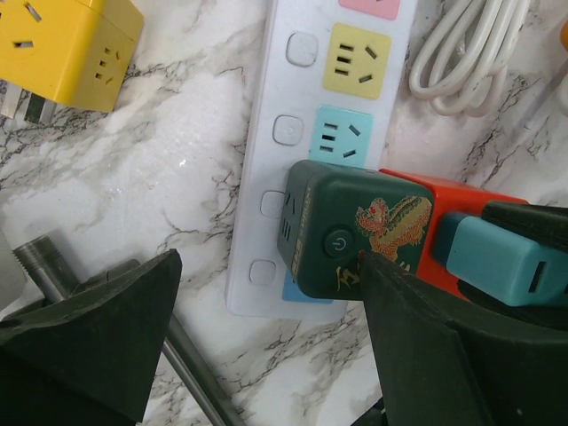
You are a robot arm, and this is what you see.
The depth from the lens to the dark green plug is 14.3 cm.
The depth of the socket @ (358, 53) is 18.8 cm.
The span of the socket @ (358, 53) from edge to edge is 3.4 cm.
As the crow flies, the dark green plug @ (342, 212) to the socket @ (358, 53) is 9.9 cm.
